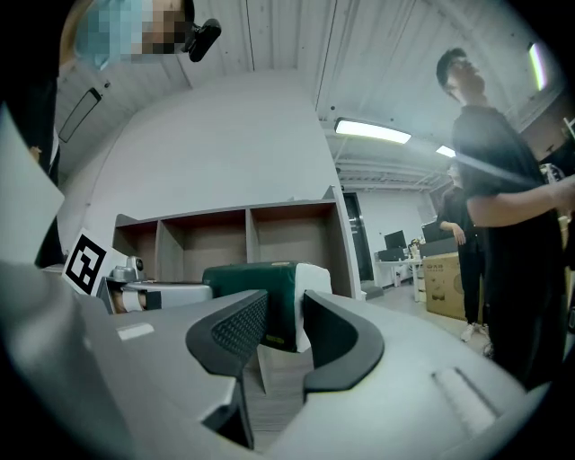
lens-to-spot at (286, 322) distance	9.9 centimetres.
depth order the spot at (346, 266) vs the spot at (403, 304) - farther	The spot at (403, 304).
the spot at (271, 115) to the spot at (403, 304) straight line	316.4 centimetres.
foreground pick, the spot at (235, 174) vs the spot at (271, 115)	The spot at (235, 174).
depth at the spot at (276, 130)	61.4 centimetres.
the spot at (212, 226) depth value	46.9 centimetres.
